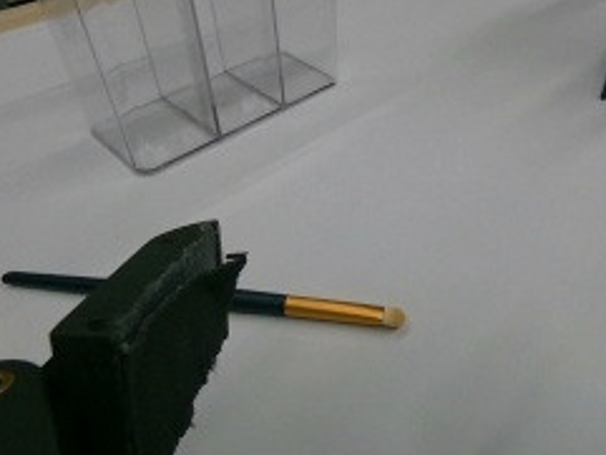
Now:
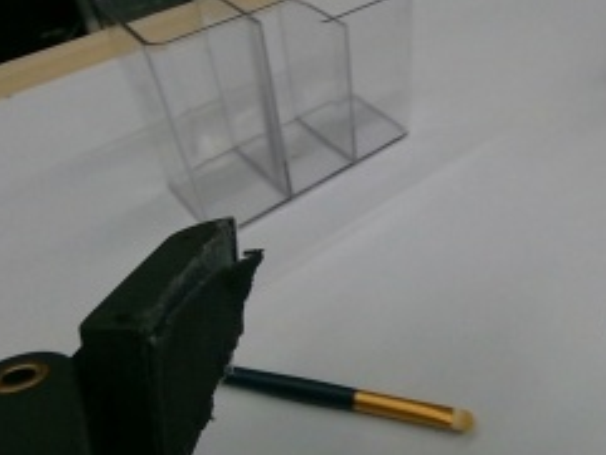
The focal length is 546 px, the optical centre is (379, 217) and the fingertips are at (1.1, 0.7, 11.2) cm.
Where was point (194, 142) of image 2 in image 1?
[123, 91]
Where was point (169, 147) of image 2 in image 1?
[97, 96]
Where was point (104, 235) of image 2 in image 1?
[23, 180]
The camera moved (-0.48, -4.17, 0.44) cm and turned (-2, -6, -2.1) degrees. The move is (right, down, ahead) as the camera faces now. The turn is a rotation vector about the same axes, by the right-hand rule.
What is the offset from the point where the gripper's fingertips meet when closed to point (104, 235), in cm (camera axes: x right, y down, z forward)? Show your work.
Match in image 1: (23, 180)
Lens distortion: small
With the camera's turn undone = (23, 180) rotated by (2, 6, 2.1) degrees = (100, 152)
Parallax in y = 152 - 235 = -83 px
Pixels from centre = 152 - 217 = -65 px
Depth = (focal length * move down - pixels from centre * move ahead) / parallax = (546 * (-4.17) - (-65) * 0.44) / (-83) = (-2276.82 - (-28.6)) / (-83) = -2248.22 / (-83) = 27.1 cm
Right of the camera ≈ -13.8 cm
Down from the camera ≈ 0.9 cm
From the fingertips = (right, down, depth) - fingertips = (-13.8, 0.9, 27.1) - (1.1, 0.7, 11.2) = (-14.9, 0.2, 15.9) cm
Between the fingers? no
